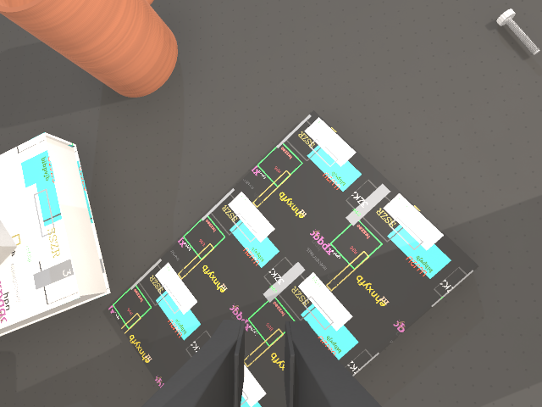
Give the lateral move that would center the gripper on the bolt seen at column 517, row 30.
right by 15.7cm

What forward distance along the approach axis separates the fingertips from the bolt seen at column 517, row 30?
8.0cm

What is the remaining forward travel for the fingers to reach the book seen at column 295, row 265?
8.6cm

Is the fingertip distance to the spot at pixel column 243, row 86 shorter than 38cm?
yep

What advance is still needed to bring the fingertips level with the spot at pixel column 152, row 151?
14.1cm

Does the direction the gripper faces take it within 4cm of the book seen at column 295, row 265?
yep

